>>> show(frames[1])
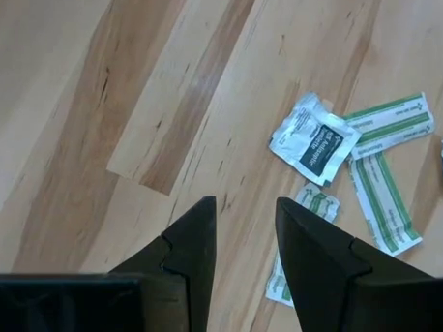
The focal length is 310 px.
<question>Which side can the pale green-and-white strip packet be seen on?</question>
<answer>right</answer>
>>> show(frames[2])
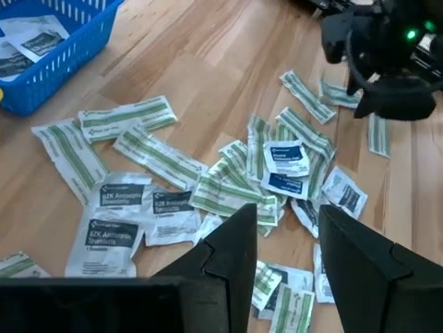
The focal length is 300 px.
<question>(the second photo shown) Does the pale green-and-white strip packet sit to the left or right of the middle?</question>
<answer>left</answer>
